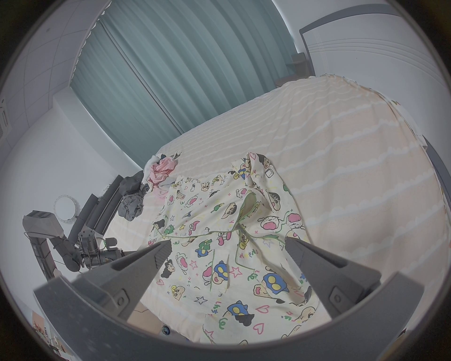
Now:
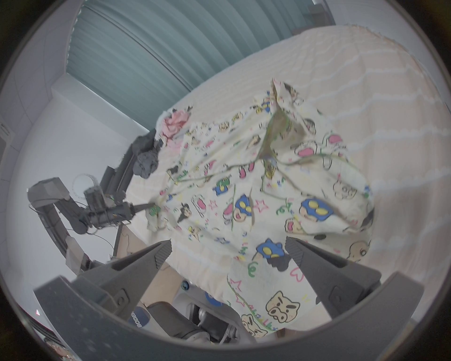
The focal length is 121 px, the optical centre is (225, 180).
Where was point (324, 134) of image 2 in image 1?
[285, 211]
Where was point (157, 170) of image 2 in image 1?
[141, 216]
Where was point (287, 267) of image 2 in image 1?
[250, 323]
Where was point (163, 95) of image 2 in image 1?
[155, 134]
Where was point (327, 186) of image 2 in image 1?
[284, 261]
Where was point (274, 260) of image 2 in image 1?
[240, 317]
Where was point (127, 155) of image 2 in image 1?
[112, 187]
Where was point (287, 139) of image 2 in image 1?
[256, 212]
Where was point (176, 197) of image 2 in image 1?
hidden
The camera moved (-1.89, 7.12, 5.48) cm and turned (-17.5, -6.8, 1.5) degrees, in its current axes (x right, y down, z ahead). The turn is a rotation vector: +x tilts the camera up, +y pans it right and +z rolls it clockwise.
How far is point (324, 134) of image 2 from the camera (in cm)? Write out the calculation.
Match in image 1: (285, 211)
Lens distortion: too large to triangulate
Depth ~ 17.1 cm
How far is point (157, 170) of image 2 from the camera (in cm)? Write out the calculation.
Match in image 1: (141, 216)
Lens distortion: too large to triangulate
Depth ~ 61.6 cm
